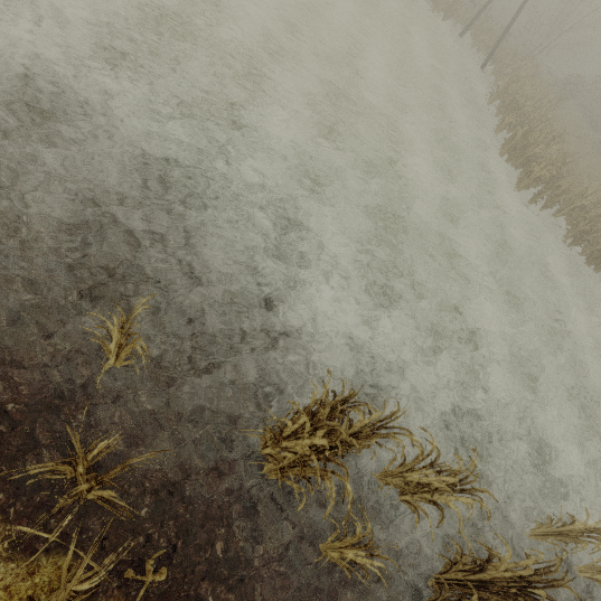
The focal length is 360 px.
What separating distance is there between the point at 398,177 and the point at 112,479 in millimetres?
10065

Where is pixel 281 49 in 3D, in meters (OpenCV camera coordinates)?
(-0.58, -7.89, 10.98)

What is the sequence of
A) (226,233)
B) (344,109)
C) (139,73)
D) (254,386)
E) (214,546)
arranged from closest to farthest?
(214,546)
(254,386)
(226,233)
(139,73)
(344,109)

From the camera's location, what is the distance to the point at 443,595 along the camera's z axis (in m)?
4.68

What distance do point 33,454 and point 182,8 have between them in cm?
1084

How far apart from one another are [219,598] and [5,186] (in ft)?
18.8

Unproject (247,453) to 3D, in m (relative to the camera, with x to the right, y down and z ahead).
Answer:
(-0.68, 1.99, 4.81)

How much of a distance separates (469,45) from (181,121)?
2766 centimetres

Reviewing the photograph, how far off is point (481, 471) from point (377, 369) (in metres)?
2.71

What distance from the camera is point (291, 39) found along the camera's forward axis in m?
11.7

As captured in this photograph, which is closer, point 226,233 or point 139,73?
point 226,233

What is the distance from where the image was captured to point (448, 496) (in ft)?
15.3

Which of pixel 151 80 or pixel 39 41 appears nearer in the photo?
pixel 39 41

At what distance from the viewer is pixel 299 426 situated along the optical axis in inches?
161

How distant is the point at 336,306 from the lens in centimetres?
687

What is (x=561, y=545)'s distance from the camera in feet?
21.8

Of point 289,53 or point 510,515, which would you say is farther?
point 289,53

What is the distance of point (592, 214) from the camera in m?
13.9

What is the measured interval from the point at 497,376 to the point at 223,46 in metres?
10.9

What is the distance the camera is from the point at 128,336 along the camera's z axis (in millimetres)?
3819

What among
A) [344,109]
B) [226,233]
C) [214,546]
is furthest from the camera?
[344,109]

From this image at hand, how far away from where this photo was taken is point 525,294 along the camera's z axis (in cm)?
1087

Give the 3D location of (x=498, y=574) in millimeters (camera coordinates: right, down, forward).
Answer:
(2379, 3271, 4309)
